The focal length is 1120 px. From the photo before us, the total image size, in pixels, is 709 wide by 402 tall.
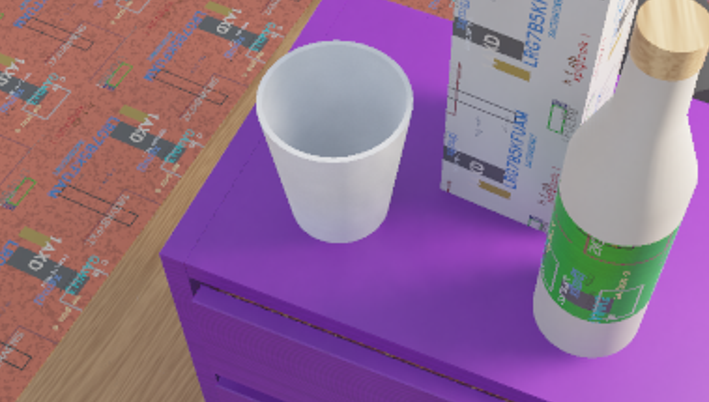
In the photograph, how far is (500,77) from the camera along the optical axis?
55.3 centimetres

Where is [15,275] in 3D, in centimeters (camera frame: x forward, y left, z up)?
(193.0, 56.3, -12.4)

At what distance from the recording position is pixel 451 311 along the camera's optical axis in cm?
61.4

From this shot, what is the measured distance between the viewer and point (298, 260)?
0.635 meters

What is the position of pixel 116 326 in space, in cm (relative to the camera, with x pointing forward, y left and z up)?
(114.3, 23.5, -12.4)

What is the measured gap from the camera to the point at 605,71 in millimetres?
558

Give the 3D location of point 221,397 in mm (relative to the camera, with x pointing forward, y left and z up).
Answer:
(750, 86, -129)

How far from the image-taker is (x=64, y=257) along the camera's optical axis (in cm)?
194.8

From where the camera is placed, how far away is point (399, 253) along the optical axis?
636 mm

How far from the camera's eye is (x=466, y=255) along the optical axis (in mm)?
634

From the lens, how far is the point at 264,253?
63.8 centimetres

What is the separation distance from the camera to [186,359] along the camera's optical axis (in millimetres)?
1121
